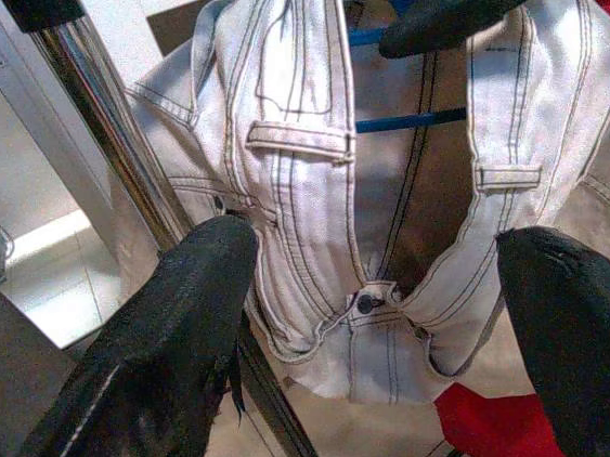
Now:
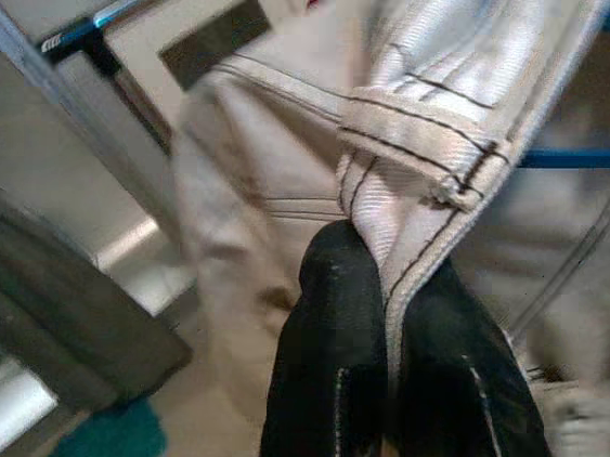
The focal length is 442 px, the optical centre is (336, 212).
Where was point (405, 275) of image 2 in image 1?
moved
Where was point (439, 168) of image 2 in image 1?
moved
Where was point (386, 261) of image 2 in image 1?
moved
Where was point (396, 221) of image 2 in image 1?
moved
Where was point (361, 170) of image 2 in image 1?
moved
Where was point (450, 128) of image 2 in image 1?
moved
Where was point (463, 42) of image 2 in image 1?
moved
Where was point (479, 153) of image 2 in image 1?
moved
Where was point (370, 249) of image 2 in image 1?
moved
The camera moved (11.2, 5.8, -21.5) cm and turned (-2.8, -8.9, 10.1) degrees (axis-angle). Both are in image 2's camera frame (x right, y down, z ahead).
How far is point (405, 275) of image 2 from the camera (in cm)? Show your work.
Same point in image 1: it moved, so can't triangulate
Depth ≈ 6.8 cm
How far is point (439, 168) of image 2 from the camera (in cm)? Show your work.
Same point in image 1: it moved, so can't triangulate
Depth ≈ 7.4 cm
